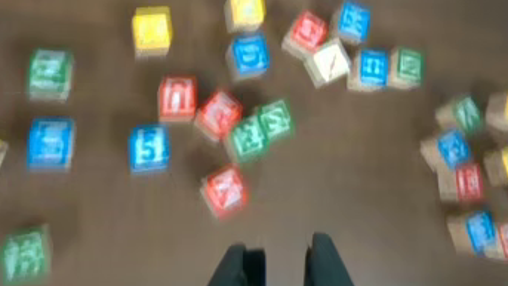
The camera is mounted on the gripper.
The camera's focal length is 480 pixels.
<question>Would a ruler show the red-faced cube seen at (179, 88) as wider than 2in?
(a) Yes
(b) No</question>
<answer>(b) No</answer>
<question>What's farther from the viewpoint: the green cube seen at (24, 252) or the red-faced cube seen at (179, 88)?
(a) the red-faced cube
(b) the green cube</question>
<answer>(a) the red-faced cube</answer>
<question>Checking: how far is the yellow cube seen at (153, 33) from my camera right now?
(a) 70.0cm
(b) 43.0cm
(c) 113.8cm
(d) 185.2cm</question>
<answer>(b) 43.0cm</answer>
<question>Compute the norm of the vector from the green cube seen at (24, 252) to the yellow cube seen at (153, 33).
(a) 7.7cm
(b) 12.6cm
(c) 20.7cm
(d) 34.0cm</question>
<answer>(c) 20.7cm</answer>
